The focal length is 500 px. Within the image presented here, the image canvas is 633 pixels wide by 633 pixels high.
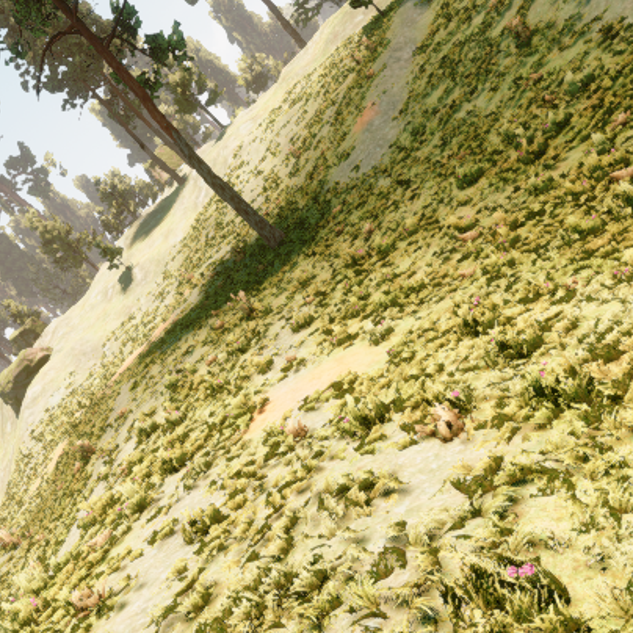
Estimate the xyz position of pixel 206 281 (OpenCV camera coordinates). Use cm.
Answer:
(-568, -170, 2535)

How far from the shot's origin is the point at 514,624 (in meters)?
2.63

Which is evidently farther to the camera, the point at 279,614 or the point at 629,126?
the point at 629,126

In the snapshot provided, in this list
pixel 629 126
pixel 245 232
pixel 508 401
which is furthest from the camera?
pixel 245 232

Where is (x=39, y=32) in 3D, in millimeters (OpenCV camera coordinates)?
(-9603, -9736, 17535)

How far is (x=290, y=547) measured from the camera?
14.4ft

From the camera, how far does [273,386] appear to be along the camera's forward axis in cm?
1000

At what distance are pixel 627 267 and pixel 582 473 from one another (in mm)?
3617

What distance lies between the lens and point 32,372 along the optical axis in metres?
41.4

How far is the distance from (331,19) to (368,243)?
34256 mm

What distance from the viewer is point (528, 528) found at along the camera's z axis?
3.25 metres

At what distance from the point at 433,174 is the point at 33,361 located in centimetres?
3894

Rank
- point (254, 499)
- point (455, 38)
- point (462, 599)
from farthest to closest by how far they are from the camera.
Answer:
point (455, 38) → point (254, 499) → point (462, 599)

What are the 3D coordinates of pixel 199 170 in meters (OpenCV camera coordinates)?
(-4.97, -6.04, 21.31)

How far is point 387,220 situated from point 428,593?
1280cm

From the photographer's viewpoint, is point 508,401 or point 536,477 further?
point 508,401

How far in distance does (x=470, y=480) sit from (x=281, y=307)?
10210 millimetres

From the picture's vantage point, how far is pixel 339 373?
8837 mm

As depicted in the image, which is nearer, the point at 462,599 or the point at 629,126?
the point at 462,599

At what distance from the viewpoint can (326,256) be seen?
51.3 feet

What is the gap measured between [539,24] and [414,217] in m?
7.41

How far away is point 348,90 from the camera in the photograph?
85.0ft

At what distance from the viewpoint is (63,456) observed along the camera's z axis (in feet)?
75.7
